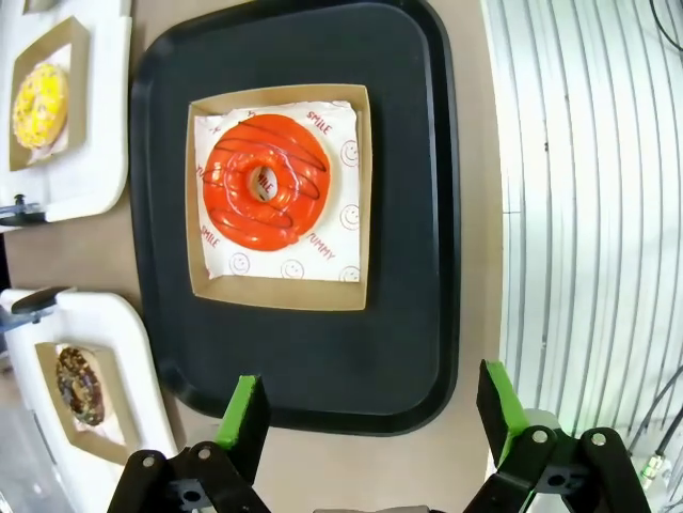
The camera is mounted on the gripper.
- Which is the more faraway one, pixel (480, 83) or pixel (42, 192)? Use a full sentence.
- Between pixel (480, 83) and pixel (42, 192), the one lying at greater depth is pixel (42, 192).
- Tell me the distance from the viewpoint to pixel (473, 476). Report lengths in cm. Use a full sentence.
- Along the camera's viewing axis, pixel (473, 476) is 28.9 centimetres out.
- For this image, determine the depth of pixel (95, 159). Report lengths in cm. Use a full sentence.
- In this image, the depth of pixel (95, 159) is roughly 31.5 centimetres.
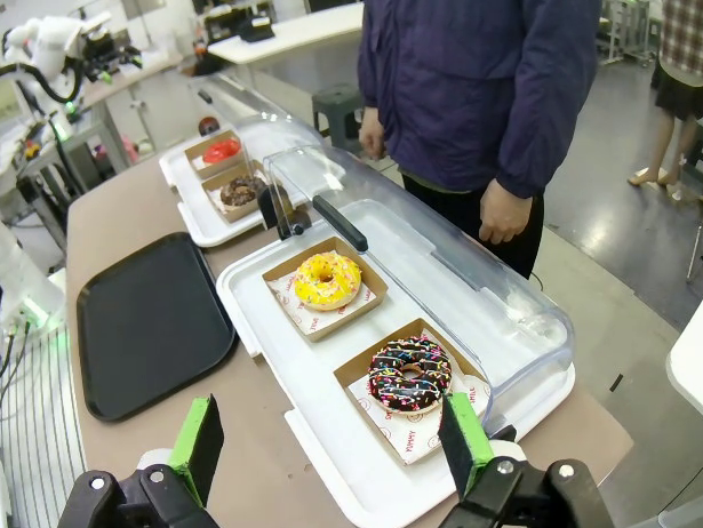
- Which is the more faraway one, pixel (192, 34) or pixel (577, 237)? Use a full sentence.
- Between pixel (192, 34) and pixel (577, 237), the one lying at greater depth is pixel (192, 34).
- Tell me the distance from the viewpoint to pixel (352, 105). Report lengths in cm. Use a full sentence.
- Along the camera's viewing axis, pixel (352, 105) is 249.5 centimetres out.
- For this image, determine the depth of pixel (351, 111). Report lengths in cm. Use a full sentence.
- In this image, the depth of pixel (351, 111) is roughly 252.6 centimetres.
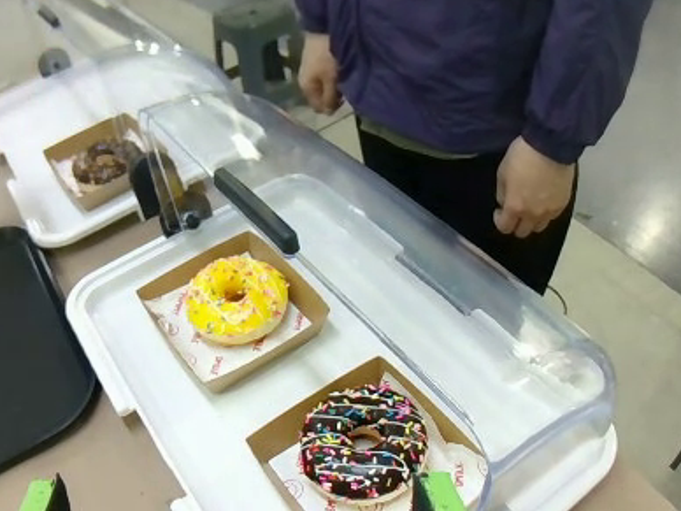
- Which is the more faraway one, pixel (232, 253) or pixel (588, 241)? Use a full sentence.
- Between pixel (232, 253) and pixel (588, 241), the one lying at greater depth is pixel (588, 241).
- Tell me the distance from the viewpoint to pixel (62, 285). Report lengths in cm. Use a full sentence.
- Along the camera's viewing axis, pixel (62, 285) is 64.5 centimetres out.
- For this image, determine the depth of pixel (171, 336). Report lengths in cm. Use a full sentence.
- In this image, the depth of pixel (171, 336) is roughly 56.9 centimetres.
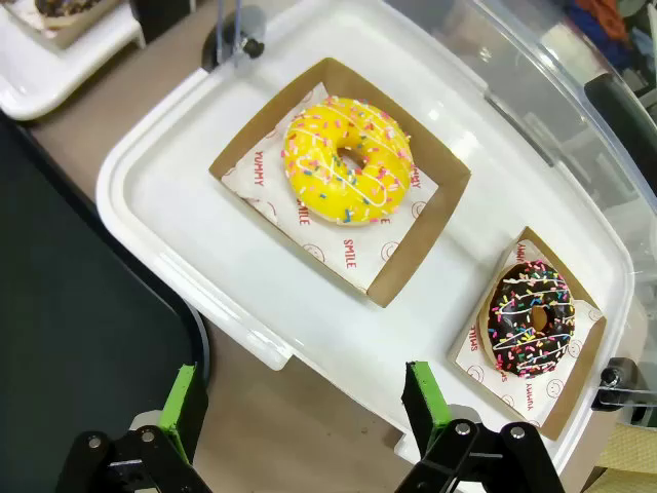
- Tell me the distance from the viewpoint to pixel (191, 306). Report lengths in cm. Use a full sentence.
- Along the camera's viewing axis, pixel (191, 306) is 22.7 centimetres out.
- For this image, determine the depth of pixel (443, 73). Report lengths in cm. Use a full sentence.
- In this image, the depth of pixel (443, 73) is roughly 31.1 centimetres.
